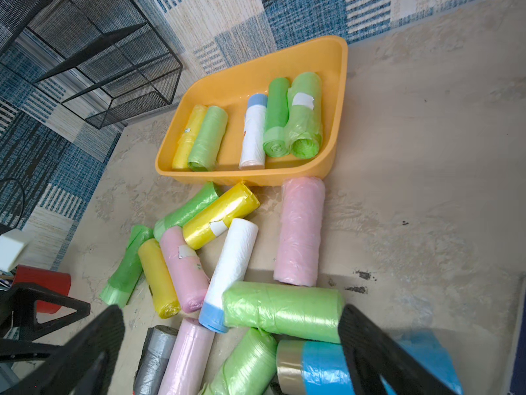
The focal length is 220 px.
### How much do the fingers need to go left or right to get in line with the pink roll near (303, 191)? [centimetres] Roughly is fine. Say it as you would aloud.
right by ten centimetres

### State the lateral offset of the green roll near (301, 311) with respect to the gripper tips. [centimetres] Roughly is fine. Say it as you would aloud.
right by eight centimetres

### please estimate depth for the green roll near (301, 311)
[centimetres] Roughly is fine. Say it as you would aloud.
twenty-four centimetres

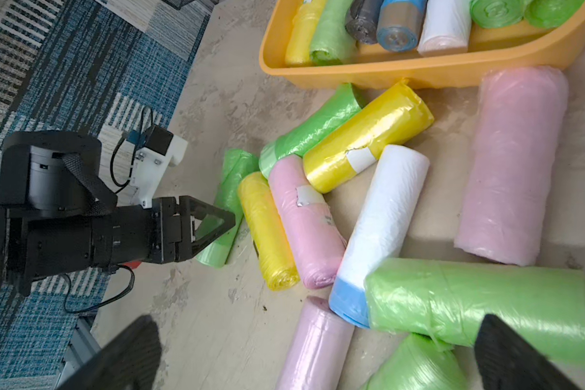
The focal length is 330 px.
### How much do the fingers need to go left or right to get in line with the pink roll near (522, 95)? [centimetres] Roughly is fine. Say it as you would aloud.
right by fifteen centimetres

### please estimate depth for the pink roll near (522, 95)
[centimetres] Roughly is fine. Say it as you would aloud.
twenty-three centimetres

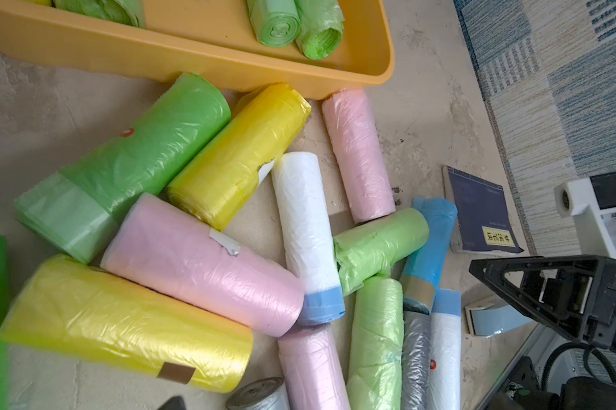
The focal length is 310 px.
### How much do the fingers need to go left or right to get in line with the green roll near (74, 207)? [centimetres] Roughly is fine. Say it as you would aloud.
left by fifteen centimetres

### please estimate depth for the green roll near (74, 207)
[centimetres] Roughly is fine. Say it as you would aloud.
seventeen centimetres

